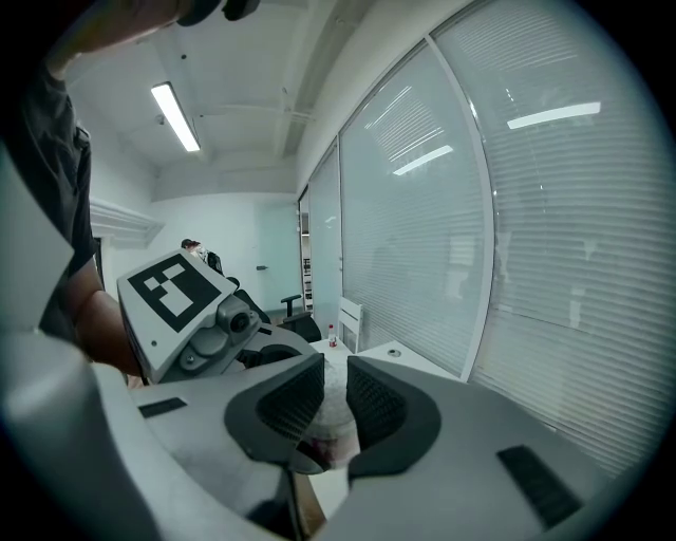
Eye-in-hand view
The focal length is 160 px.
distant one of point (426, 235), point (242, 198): Point (242, 198)
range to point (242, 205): 2.50 m
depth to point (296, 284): 2.99 m
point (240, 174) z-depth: 2.42 m
